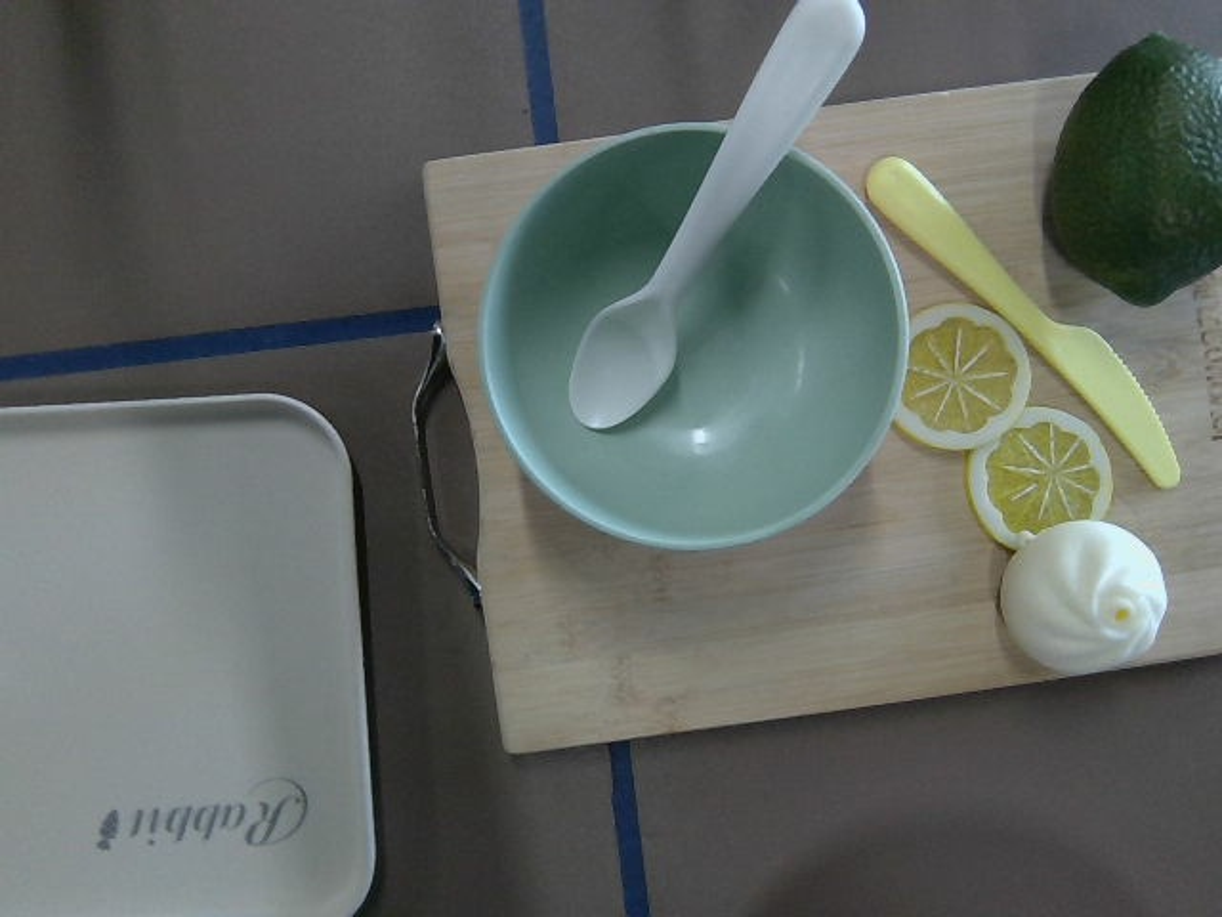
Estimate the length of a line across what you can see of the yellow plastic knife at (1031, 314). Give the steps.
Actual span ~ 16.8 cm
Opposite edges: (878, 162), (1176, 458)
Span in the image = sqrt((1176 - 878)**2 + (458 - 162)**2) = 420 px
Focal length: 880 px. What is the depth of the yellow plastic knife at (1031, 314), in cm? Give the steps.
Distance from the camera = focal length * actual span / span in the image = 880 * 16.8 / 420 = 35.2 cm
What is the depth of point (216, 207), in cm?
36.2
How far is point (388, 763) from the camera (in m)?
0.366
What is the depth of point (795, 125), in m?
0.264
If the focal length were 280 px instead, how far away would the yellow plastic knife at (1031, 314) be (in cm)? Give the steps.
Distance from the camera = focal length * actual span / span in the image = 280 * 16.8 / 420 = 11.2 cm
